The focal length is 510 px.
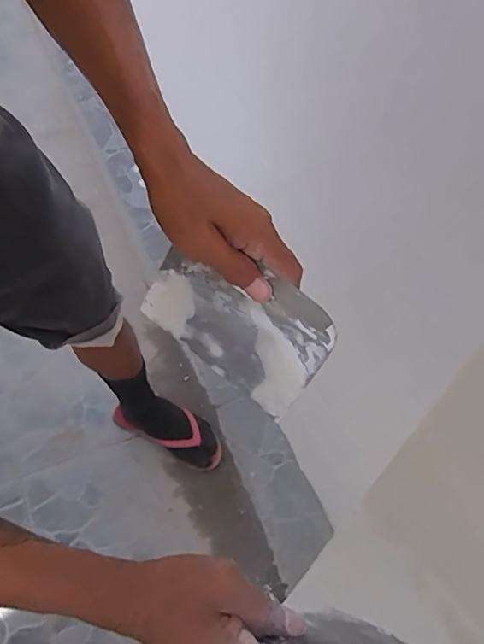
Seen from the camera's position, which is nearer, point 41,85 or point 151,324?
point 151,324

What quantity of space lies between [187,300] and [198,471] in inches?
28.30

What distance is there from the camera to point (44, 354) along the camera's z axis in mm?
1166

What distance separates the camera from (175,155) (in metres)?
0.349

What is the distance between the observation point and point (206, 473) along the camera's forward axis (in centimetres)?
102.7

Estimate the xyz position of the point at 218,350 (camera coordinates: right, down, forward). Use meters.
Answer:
(-0.018, 0.022, 0.394)

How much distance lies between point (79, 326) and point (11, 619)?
0.552 metres

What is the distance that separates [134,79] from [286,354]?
8.62 inches

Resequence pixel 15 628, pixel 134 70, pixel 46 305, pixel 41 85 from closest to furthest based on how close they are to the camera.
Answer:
1. pixel 134 70
2. pixel 46 305
3. pixel 15 628
4. pixel 41 85

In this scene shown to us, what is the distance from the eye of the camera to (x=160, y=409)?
103.3cm

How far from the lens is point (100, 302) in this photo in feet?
2.121

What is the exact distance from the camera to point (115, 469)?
1048 millimetres

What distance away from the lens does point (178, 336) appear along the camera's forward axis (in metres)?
0.403

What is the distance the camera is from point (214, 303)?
385 mm

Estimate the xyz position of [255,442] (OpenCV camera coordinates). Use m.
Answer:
(0.027, 0.248, 1.065)

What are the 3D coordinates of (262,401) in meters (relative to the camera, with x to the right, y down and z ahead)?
(0.015, 0.060, 0.389)

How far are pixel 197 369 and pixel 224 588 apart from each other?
84.4 centimetres

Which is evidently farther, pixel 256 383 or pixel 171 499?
pixel 171 499

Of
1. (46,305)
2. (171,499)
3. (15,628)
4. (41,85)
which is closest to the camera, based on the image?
(46,305)

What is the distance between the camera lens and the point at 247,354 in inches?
15.11

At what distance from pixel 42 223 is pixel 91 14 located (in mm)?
266

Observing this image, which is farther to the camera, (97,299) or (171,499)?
(171,499)

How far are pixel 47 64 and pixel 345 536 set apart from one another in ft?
5.484
